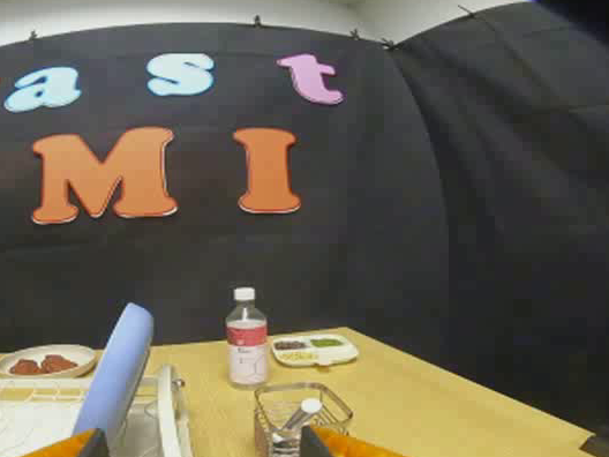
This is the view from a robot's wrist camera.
**Let me know the depth of point (270, 455). Answer in centimeters. Round it.**
27 cm

**closer one? point (271, 122) / point (253, 386)**
point (253, 386)

**How far is point (158, 140) to point (271, 122) (centimeters)? Round it.**
28 cm

